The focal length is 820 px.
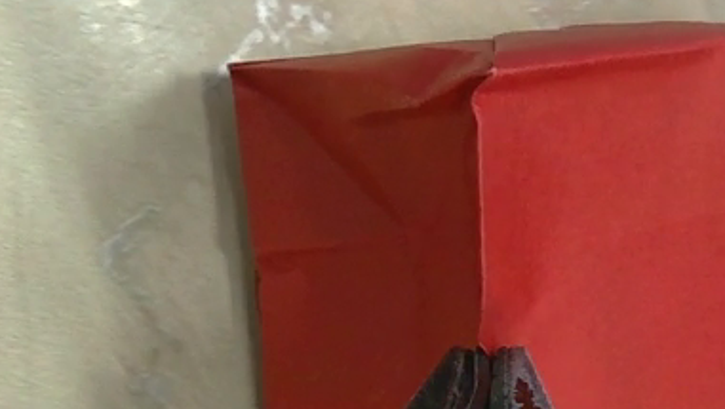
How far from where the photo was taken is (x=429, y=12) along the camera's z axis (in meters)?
0.236

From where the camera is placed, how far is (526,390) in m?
0.114

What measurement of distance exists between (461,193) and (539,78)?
0.087 feet

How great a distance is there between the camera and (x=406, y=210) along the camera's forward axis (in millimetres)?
165

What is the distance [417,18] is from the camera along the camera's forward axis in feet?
0.767

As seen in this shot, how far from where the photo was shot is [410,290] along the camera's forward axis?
168 millimetres

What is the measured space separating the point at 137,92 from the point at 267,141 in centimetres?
2.9

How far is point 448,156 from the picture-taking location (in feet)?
0.505

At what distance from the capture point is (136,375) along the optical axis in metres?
0.198

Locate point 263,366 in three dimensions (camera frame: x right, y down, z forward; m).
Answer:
(-0.023, 0.039, 0.207)

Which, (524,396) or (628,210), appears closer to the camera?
(524,396)

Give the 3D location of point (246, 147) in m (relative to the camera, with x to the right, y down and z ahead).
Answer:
(-0.025, -0.013, 0.198)

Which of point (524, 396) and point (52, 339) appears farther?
point (52, 339)

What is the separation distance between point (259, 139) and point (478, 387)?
0.096 meters

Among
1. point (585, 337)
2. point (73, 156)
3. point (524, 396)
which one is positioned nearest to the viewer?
point (524, 396)

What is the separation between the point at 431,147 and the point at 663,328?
2.80 inches

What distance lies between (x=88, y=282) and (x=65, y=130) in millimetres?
33

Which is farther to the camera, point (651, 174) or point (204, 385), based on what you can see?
point (204, 385)

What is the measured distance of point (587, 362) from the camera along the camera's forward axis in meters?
0.167

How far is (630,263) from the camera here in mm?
171

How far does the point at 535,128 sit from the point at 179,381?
10.6 centimetres

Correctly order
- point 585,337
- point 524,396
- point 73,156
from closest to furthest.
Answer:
point 524,396
point 585,337
point 73,156

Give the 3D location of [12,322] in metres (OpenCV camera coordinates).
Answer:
(-0.070, 0.024, 0.184)
